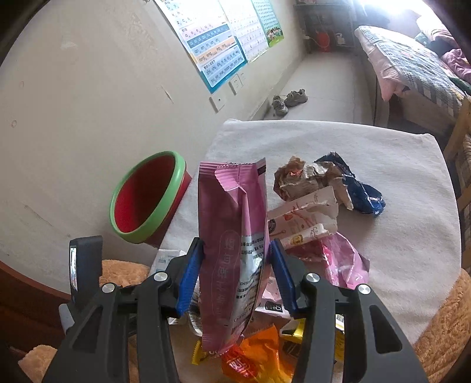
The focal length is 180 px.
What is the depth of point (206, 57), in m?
0.62
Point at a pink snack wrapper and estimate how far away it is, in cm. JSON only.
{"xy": [232, 236], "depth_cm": 9.2}
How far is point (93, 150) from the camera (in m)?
0.40
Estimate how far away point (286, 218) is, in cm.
19.6
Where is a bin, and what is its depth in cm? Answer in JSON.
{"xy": [147, 197], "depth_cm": 49.9}
